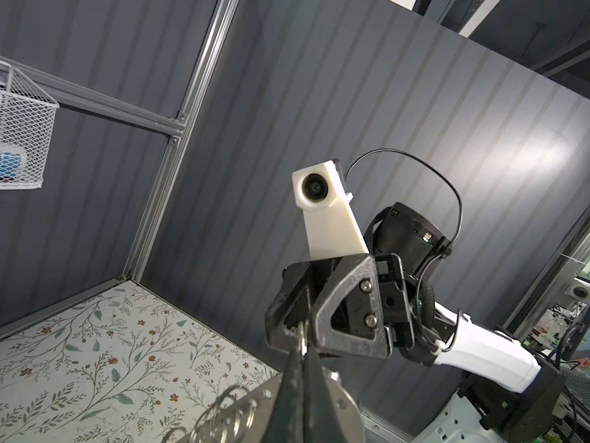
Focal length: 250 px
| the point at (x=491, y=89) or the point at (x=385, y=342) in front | the point at (x=385, y=342) |
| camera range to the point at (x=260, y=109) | 667 mm |
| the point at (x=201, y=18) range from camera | 604 mm |
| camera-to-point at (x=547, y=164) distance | 569 mm |
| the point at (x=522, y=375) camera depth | 320 mm |
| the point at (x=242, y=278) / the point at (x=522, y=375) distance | 633 mm |
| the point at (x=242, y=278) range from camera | 753 mm |
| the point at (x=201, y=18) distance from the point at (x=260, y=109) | 232 mm |
